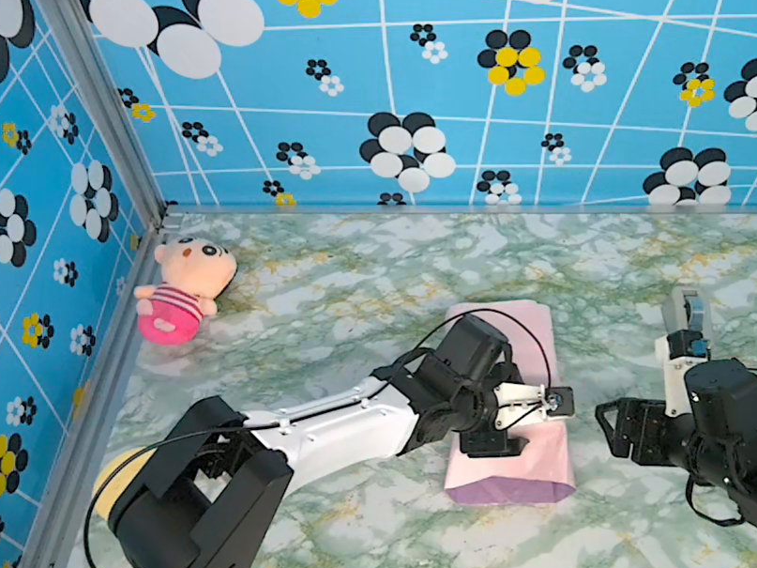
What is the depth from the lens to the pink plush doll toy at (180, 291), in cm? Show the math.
Physical size ≈ 17.5 cm
Edge pixels: (154, 344), (207, 238)
Size in pixels = √((207 - 154)² + (344 - 238)²) = 119 px
Focal length ≈ 690 px
Depth = focal length × physical size / size in pixels = 690 × 17.5 / 119 = 101.5 cm
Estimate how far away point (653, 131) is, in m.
1.14
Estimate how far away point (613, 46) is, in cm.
103.6
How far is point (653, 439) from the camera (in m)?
0.73
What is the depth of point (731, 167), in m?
1.21
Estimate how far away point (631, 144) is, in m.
1.17
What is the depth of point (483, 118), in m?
1.13
